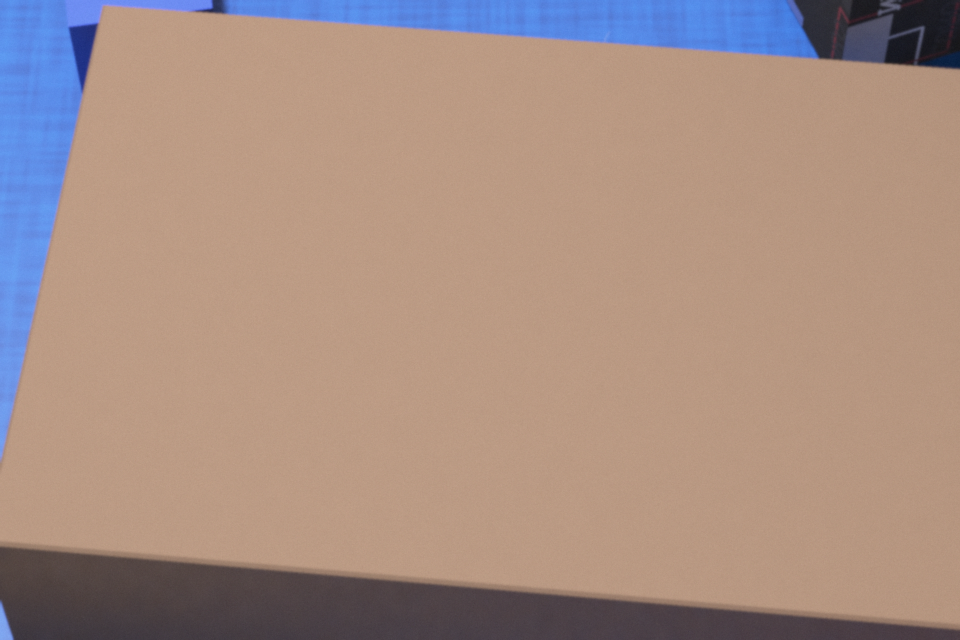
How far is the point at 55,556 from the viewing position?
57.3cm

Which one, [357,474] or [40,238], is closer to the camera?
[357,474]

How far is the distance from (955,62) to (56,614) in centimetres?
26.9

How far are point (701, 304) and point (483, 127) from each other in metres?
0.068

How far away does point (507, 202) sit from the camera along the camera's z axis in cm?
61.7

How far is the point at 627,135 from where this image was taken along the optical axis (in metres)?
0.627

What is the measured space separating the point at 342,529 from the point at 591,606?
54 mm

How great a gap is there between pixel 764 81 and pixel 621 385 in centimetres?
8.9

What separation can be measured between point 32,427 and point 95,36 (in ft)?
0.350

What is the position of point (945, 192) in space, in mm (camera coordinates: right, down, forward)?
(104, -29, 618)

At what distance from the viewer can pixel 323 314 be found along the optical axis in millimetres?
601

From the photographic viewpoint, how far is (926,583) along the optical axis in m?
0.565

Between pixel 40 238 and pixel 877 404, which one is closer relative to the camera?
pixel 877 404

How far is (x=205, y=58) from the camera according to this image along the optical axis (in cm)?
64.0

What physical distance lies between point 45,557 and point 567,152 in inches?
5.89

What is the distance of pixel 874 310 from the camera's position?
601mm

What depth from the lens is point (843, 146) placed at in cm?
62.5

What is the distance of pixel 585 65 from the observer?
0.638 m

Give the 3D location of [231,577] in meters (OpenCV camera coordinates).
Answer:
(-0.052, 0.053, 0.573)

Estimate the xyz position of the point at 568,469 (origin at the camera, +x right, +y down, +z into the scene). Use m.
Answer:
(0.019, 0.031, 0.580)
